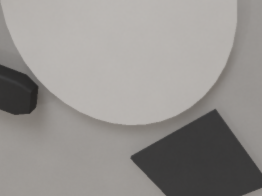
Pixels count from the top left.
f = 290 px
> Depth to the coaster at [119, 5], please. Report lengths in centimeters. Number only.
11.2
> Need the closer of the point at [254, 145] and the point at [113, 168] to the camera.
point at [254, 145]
> what is distance between the tile at [200, 165] and the coaster at [119, 5]
Report lengths in centimeters. Number only.
7.9
> Need depth of the tile at [200, 165] from the camera. Report lengths in centimeters. Number only.
13.8
> Where along the depth axis is the point at [125, 59], counting from the camera (centimeters)? Number only.
12.1
> Is it more than 9 centimetres from the camera to the point at [30, 55]?
yep
> distance the point at [214, 176] and the point at [254, 145]
Report lengths in centimeters. Number only.
2.5
